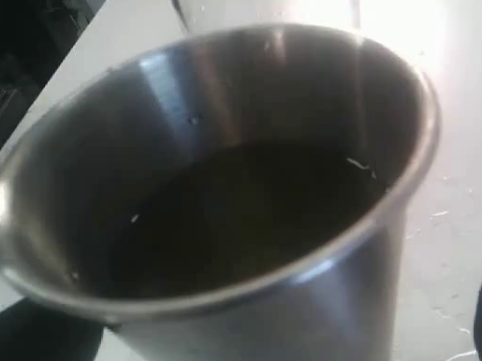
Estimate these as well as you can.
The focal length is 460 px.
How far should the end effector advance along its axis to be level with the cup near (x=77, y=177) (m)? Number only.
0.010
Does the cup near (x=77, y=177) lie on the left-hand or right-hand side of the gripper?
left
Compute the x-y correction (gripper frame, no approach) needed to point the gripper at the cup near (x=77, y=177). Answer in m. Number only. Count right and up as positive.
-0.053, 0.037
